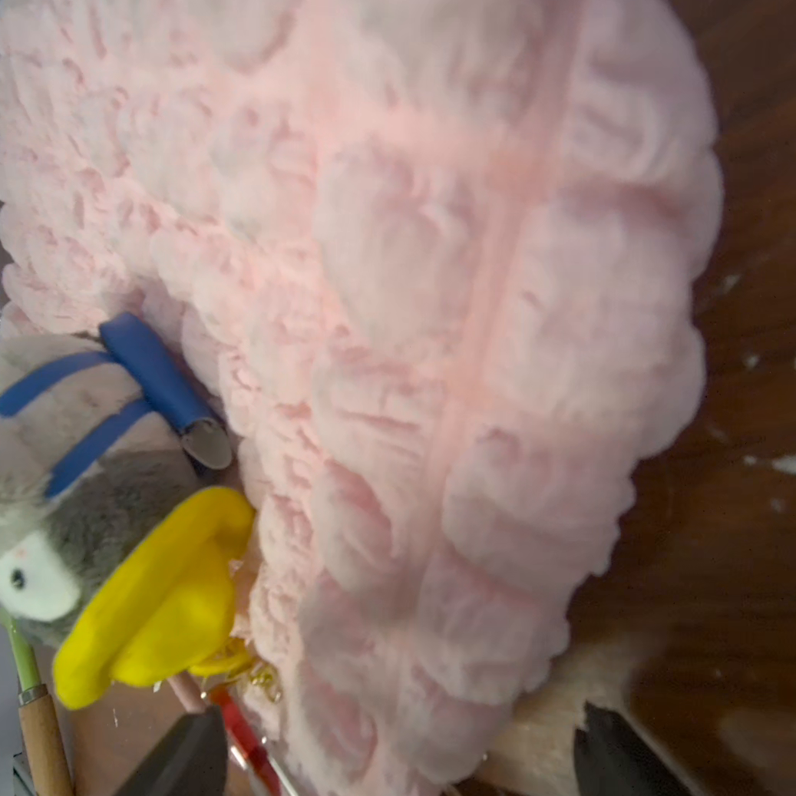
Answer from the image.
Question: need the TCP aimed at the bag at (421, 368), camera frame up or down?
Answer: up

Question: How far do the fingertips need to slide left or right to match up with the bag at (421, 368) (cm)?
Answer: right: 0.7 centimeters

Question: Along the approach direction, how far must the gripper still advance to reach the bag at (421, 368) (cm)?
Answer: 0.9 centimeters

